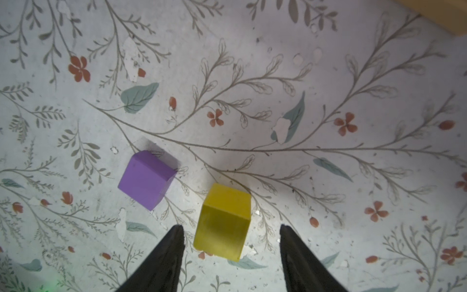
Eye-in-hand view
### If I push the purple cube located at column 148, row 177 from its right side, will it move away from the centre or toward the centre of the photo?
away from the centre

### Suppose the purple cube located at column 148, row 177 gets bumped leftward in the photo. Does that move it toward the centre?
no

